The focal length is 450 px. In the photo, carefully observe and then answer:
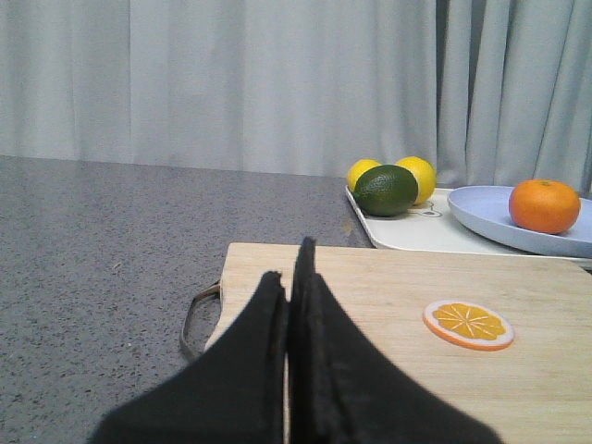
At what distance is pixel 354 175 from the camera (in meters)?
0.623

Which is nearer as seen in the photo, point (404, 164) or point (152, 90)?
point (404, 164)

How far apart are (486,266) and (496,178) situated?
0.462 metres

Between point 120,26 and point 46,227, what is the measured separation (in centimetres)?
36.9

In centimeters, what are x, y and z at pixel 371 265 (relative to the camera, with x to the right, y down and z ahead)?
(6.5, 5.5, 39.5)

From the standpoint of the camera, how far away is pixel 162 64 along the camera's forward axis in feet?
2.345

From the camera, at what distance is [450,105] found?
76.2 cm

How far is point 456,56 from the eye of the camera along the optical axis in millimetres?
737

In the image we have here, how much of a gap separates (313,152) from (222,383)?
721mm

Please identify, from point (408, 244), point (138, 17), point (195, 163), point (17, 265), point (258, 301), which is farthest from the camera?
point (195, 163)

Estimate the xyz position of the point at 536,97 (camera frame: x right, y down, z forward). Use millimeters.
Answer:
(406, -175, 772)

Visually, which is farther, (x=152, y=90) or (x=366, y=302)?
(x=152, y=90)

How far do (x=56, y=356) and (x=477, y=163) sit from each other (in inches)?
28.56

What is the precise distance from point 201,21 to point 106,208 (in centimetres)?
33.6

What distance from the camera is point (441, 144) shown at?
0.787 metres

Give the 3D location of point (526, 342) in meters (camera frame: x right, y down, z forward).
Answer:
(0.149, 0.091, 0.296)

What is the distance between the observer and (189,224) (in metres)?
0.509

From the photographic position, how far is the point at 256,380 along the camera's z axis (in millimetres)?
68

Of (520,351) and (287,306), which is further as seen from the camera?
(520,351)

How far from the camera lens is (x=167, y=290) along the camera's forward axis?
35.7 centimetres

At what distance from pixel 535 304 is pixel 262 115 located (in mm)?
518

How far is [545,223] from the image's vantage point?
1.712 feet

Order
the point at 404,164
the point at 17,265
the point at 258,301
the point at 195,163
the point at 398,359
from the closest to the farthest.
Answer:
the point at 258,301, the point at 398,359, the point at 17,265, the point at 404,164, the point at 195,163
